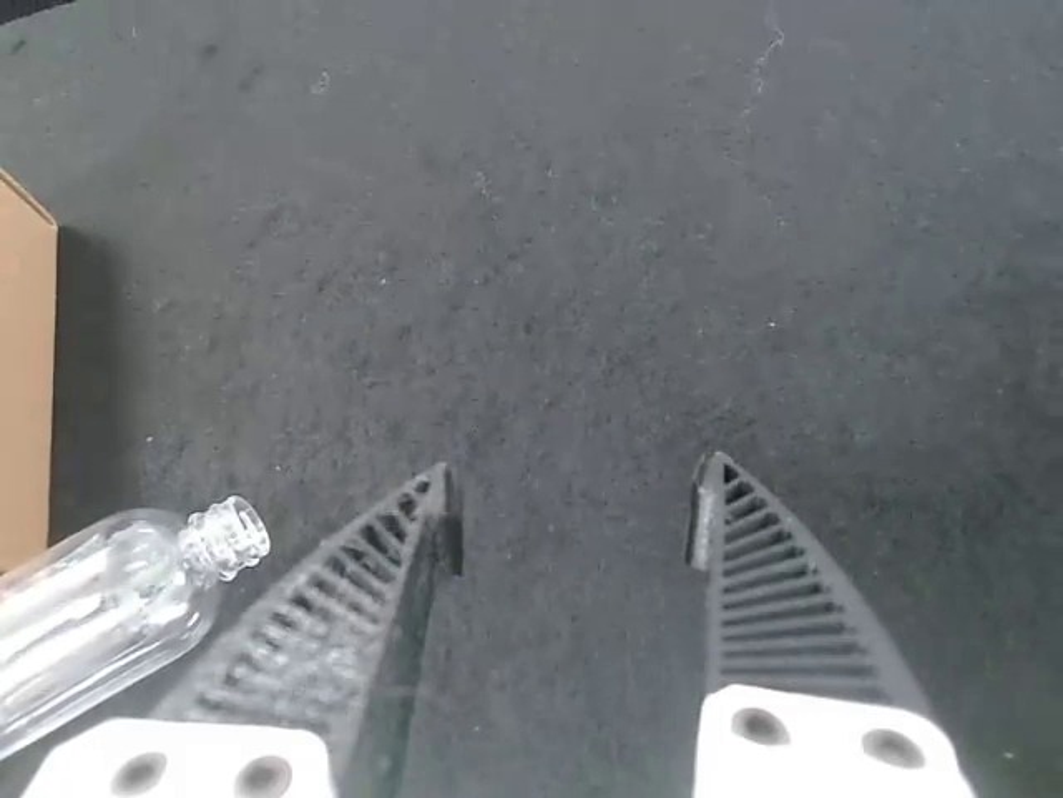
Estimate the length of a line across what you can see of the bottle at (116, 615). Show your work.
Actual size ≈ 4.2 cm
Opposite edges: (72, 537), (150, 673)
Size in the image = √((150 - 72)² + (673 - 537)²) = 157 px
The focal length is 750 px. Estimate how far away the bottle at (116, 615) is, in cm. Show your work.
Depth = focal length · actual size / size in the image = 750 · 4.2 / 157 = 20.1 cm
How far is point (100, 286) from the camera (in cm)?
28.9
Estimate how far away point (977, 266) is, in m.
0.226
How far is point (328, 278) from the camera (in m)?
0.270
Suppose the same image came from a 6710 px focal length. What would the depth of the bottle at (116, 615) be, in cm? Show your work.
Depth = focal length · actual size / size in the image = 6710 · 4.2 / 157 = 179.5 cm
